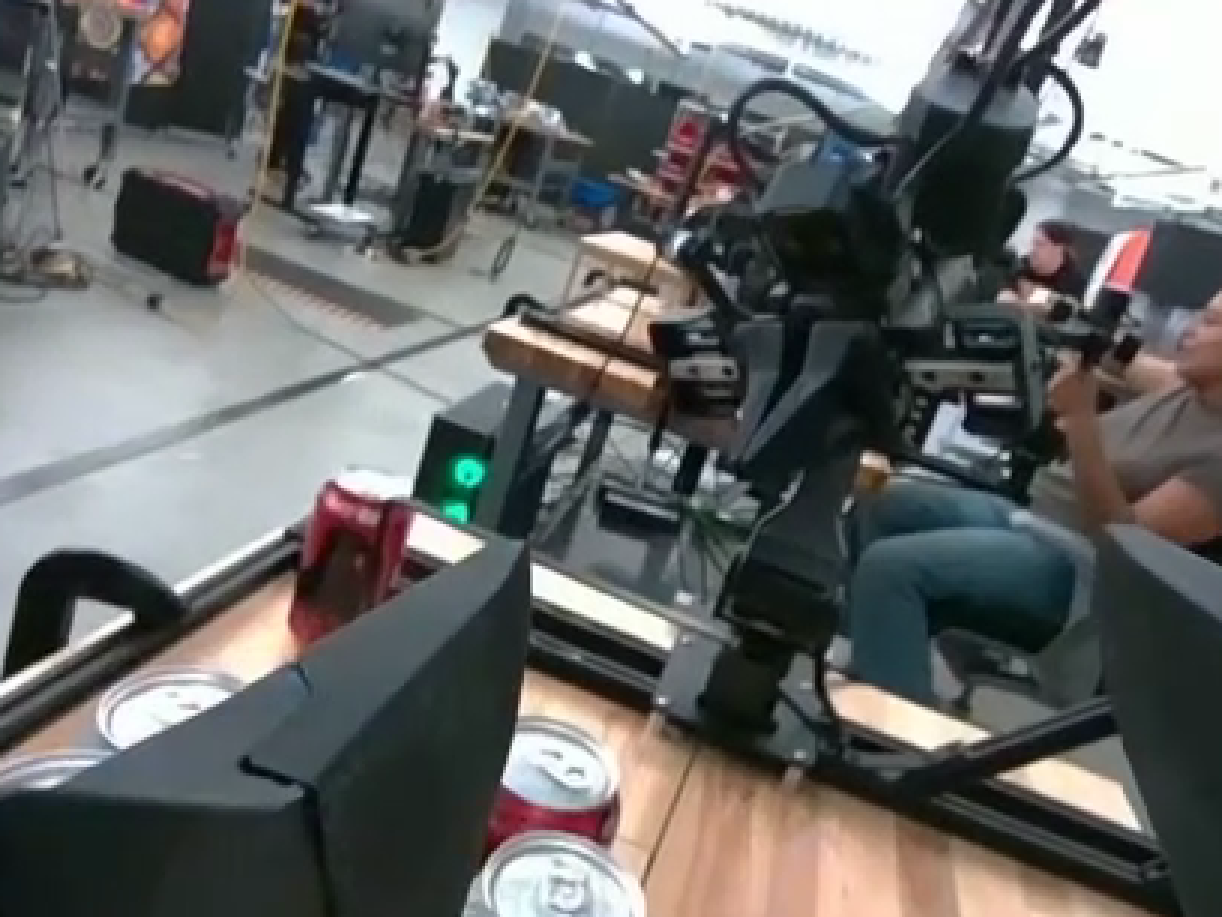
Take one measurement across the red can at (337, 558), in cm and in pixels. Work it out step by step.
Actual span ≈ 6.5 cm
Opposite edges: (304, 551), (400, 573)
Apparent span = √((400 − 304)² + (573 − 551)²) = 98 px
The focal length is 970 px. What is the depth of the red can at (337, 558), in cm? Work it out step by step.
Depth = focal length × actual span / apparent span = 970 × 6.5 / 98 = 64.3 cm
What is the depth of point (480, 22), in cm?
535.8
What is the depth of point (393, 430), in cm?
349.5
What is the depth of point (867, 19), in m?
4.948
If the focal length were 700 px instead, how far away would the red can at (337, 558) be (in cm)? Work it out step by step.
Depth = focal length × actual span / apparent span = 700 × 6.5 / 98 = 46.4 cm
